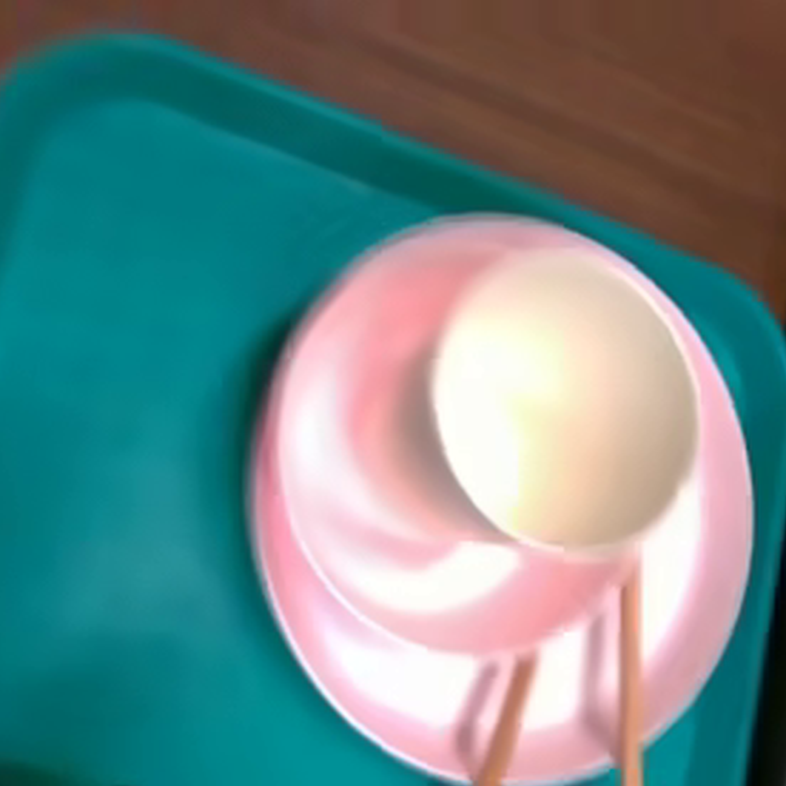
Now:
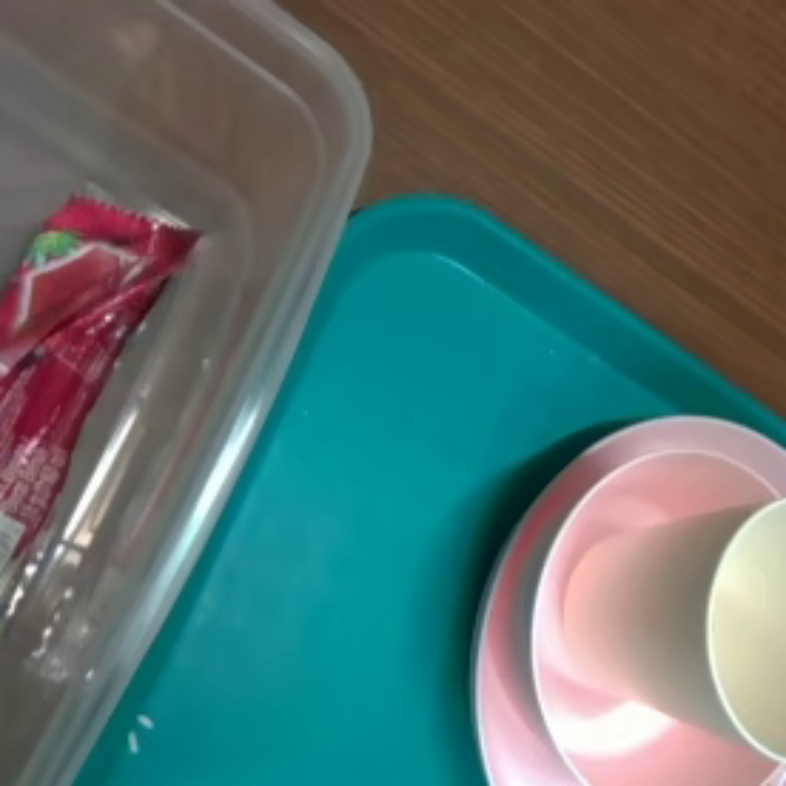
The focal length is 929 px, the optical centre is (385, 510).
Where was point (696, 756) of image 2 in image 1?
[539, 582]
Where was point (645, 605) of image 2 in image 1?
[401, 420]
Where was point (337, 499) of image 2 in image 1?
[76, 387]
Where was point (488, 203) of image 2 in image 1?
[191, 36]
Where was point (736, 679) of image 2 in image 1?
[492, 473]
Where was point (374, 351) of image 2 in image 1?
[85, 220]
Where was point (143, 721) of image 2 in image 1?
out of view
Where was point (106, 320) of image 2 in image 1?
out of view
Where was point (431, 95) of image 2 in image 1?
out of view
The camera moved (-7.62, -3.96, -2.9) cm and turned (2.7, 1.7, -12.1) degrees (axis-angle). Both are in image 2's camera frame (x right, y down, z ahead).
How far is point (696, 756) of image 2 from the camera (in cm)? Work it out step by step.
Match in image 1: (539, 582)
Lens distortion: small
Without the rotation = (539, 582) rotated by (-2.7, -1.7, 12.1) degrees = (489, 653)
Parallax in x = 489 - 696 = -207 px
Pixels from centre = 489 - 385 = 104 px
Depth = (focal length · move right - pixels from centre · move ahead) / parallax = (929 · (-7.62) - 104 · (-2.9)) / (-207) = (-7078.98 - (-301.6)) / (-207) = -6777.38 / (-207) = 32.7 cm
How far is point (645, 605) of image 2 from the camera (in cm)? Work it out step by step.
Match in image 1: (401, 420)
Lens distortion: small
Without the rotation = (401, 420) rotated by (-2.7, -1.7, 12.1) degrees = (387, 466)
Parallax in x = 387 - 645 = -258 px
Pixels from centre = 387 - 385 = 2 px
Depth = (focal length · move right - pixels from centre · move ahead) / parallax = (929 · (-7.62) - 2 · (-2.9)) / (-258) = (-7078.98 - (-5.8)) / (-258) = -7073.18 / (-258) = 27.4 cm
